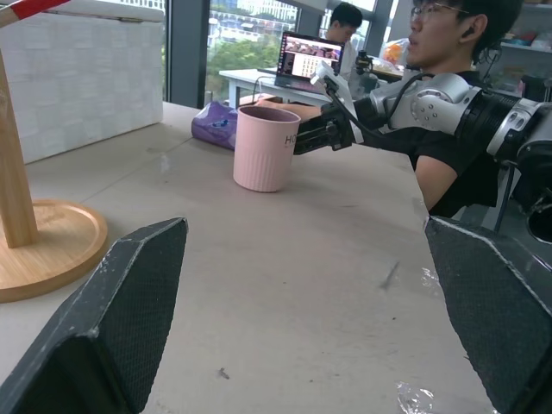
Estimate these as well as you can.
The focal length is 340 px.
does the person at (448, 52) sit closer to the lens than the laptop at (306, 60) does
yes
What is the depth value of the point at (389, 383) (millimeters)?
226 mm
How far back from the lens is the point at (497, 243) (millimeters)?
71 mm
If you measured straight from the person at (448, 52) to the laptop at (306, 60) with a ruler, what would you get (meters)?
0.836 m
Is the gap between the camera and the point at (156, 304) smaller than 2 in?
no
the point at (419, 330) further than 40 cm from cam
no
